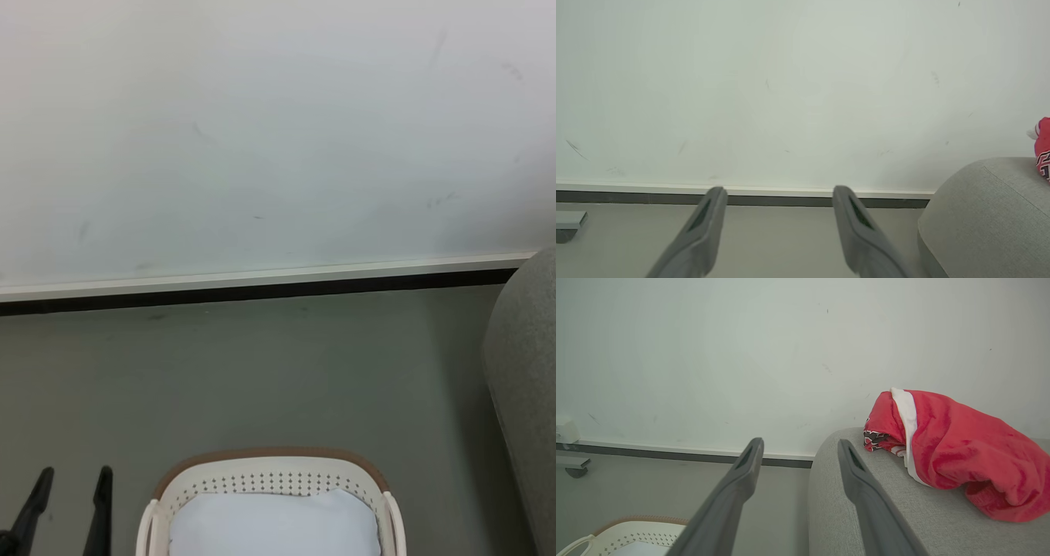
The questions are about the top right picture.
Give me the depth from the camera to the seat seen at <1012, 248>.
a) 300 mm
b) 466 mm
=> b
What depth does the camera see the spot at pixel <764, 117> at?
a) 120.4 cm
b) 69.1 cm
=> b
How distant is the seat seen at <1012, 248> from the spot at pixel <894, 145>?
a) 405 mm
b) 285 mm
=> a
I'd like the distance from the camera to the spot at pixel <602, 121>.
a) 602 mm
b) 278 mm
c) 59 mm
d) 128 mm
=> a
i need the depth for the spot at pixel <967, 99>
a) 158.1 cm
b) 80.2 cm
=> b
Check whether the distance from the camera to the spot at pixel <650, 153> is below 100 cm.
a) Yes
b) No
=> a
